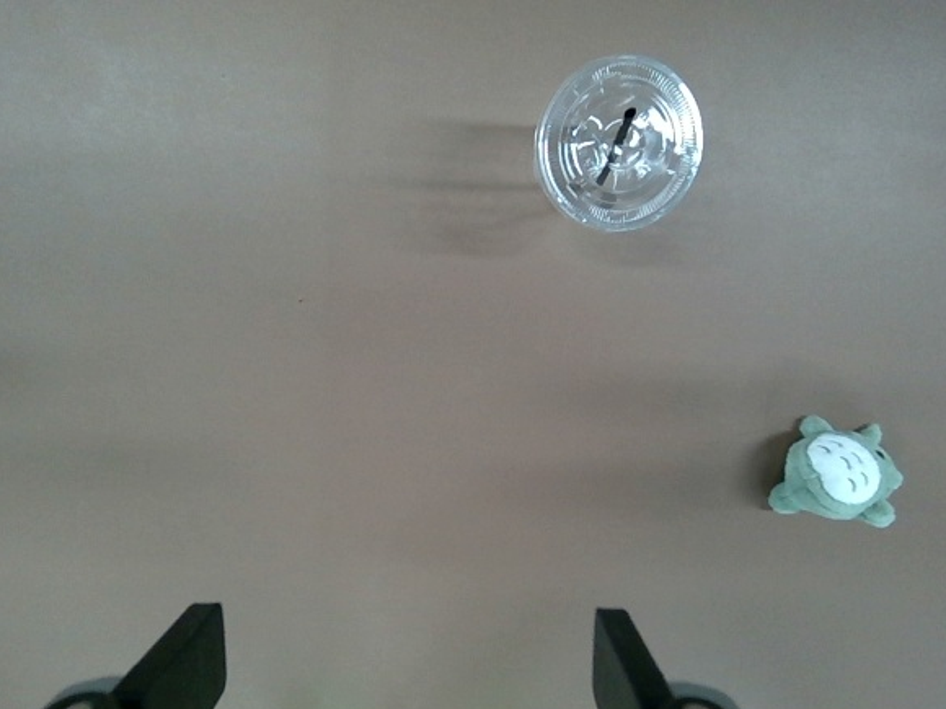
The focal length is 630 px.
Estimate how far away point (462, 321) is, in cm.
53.6
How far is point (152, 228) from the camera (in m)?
0.51
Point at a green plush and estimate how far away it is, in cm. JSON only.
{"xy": [839, 473], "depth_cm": 52.2}
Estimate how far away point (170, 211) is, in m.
0.50
